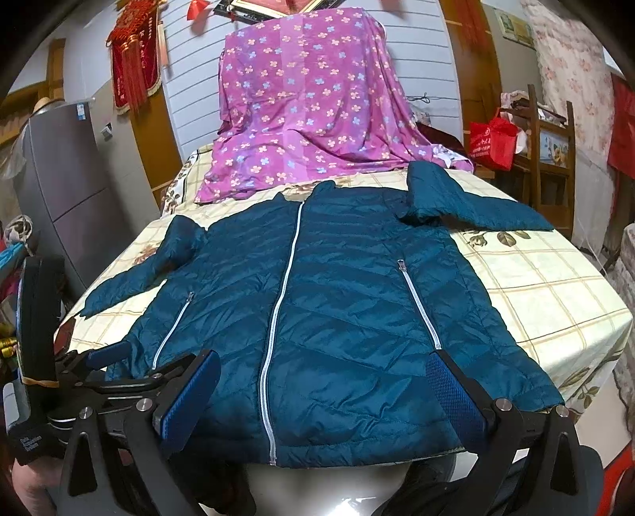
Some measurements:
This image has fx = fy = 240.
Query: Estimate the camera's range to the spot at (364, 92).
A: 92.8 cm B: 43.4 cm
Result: A
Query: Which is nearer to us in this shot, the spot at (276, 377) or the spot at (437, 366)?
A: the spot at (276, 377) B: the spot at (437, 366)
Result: B
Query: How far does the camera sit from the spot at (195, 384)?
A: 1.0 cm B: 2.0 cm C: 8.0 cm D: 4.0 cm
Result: C
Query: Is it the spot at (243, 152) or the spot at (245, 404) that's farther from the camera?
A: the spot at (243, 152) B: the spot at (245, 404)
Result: A
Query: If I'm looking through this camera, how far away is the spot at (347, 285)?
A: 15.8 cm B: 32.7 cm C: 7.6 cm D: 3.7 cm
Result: B
